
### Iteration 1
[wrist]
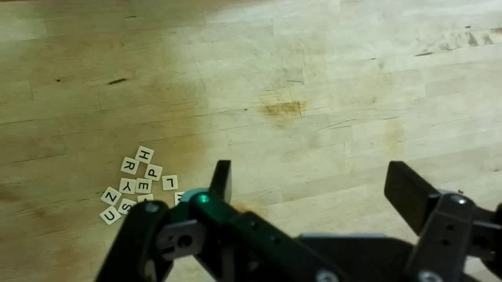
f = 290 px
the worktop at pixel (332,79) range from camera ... 42 cm
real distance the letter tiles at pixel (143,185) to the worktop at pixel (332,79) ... 30 cm
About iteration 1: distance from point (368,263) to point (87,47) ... 39 cm
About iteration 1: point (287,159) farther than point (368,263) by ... 33 cm

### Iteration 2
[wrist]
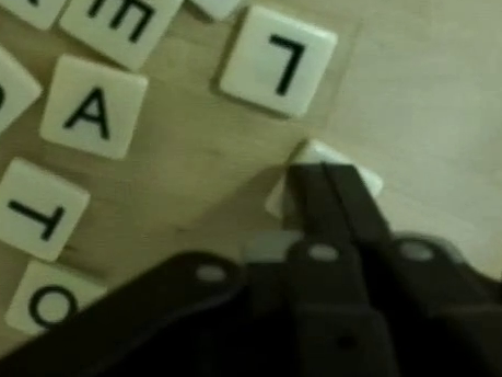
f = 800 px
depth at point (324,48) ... 16 cm
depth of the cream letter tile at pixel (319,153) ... 17 cm

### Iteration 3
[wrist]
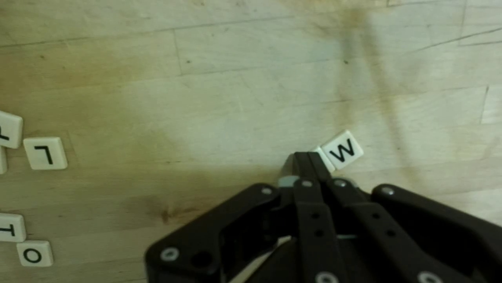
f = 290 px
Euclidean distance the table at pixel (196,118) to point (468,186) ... 18 cm
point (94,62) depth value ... 15 cm
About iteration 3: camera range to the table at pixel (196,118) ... 16 cm
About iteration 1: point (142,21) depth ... 36 cm
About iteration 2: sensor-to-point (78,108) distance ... 16 cm
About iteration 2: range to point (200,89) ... 17 cm
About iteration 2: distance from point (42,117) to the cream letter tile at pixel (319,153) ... 6 cm
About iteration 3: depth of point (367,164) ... 18 cm
